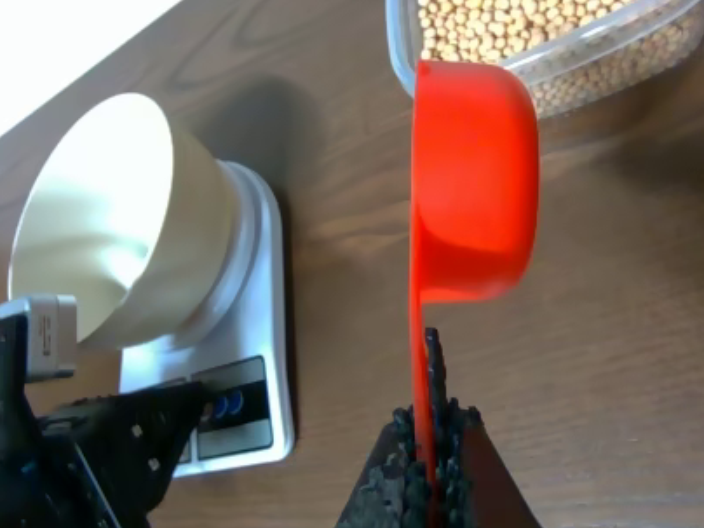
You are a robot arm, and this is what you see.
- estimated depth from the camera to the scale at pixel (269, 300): 36.5 cm
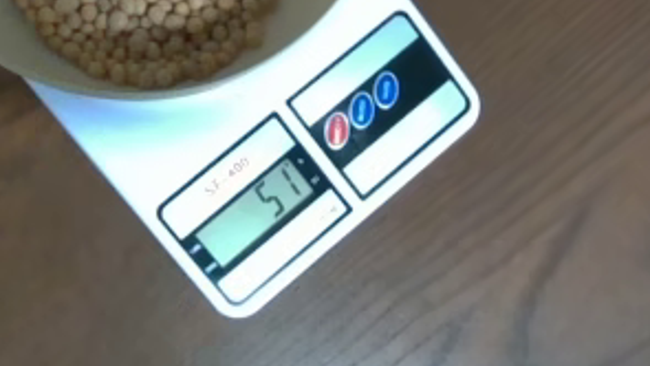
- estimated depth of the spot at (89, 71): 27.0 cm
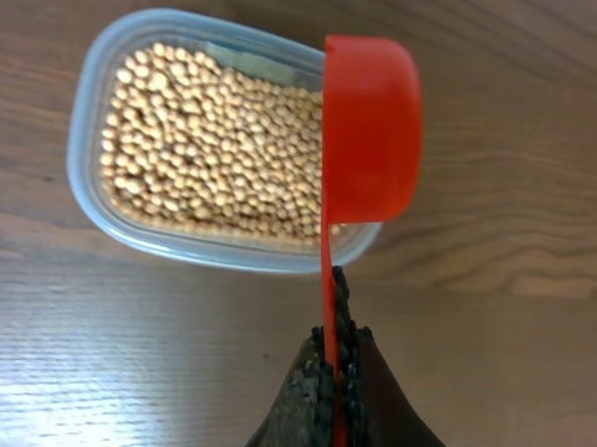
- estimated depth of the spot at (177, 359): 27.5 cm
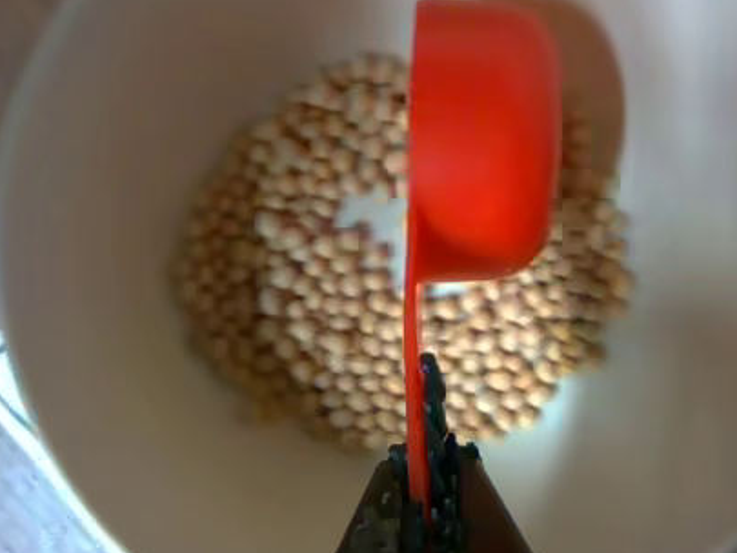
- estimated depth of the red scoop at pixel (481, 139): 11.1 cm
